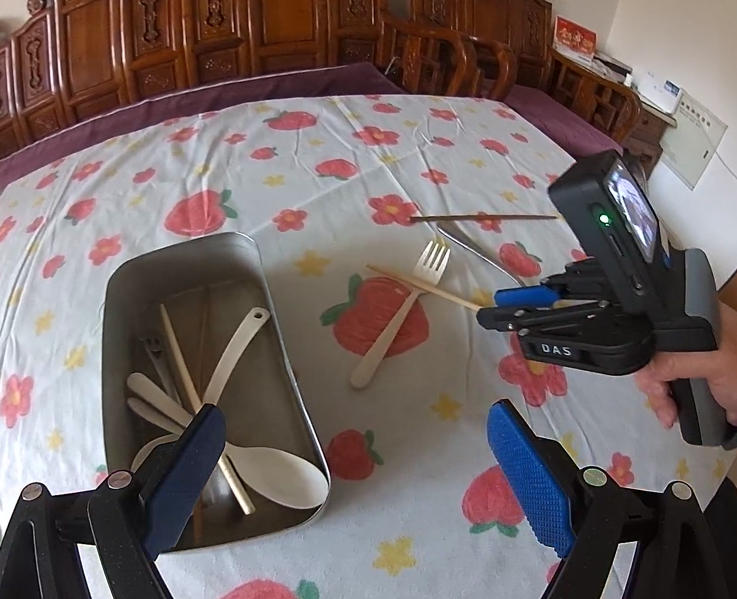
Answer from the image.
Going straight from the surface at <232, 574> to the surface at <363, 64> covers 135 centimeters.
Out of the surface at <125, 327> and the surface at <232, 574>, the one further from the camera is the surface at <125, 327>.
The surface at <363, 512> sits 19 centimeters from the camera.
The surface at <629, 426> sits 24 centimeters from the camera.
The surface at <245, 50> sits 91 centimeters from the camera.
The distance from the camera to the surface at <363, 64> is 105 centimeters.
